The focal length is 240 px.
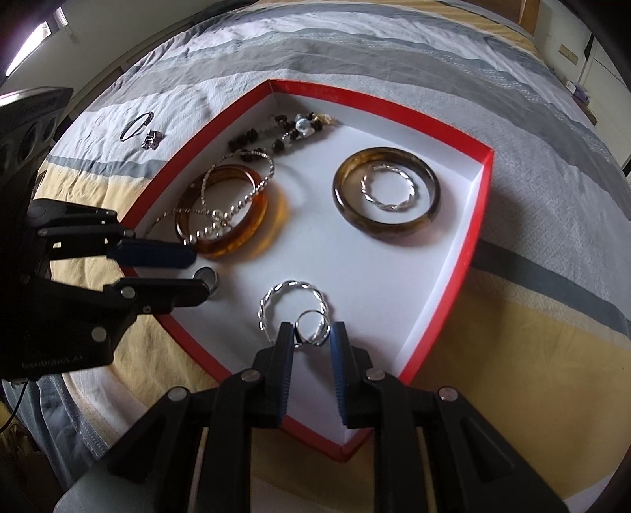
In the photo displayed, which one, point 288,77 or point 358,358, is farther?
point 288,77

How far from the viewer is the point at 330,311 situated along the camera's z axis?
13.3 cm

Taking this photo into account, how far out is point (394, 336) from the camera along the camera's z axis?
12.3 cm

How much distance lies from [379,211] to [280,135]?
0.366 feet

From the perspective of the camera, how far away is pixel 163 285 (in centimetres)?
10.5

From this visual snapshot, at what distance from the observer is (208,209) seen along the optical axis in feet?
0.542

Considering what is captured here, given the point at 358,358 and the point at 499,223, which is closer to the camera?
the point at 358,358

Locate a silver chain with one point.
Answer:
(233, 208)

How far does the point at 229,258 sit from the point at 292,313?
0.184ft

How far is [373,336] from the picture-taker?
12.4cm

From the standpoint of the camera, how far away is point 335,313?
5.18 inches

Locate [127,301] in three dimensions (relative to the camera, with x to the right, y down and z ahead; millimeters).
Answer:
(-83, 16, 85)

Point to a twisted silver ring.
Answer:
(389, 189)

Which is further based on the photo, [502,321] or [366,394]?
[502,321]

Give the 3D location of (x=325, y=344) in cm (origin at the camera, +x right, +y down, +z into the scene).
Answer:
(0.7, 4.3, 12.7)

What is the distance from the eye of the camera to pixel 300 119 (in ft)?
0.598

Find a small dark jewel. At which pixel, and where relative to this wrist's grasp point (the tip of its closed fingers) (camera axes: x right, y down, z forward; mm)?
(152, 138), offset (-199, -194, 91)

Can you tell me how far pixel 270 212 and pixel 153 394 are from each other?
0.503 ft

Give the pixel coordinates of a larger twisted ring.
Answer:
(292, 299)

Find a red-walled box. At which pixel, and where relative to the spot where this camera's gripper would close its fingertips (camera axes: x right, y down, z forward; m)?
[478, 205], offset (0.093, -0.070, -0.019)

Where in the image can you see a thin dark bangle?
(136, 124)

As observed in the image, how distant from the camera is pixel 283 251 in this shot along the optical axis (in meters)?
0.149

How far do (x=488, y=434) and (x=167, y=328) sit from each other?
0.138m
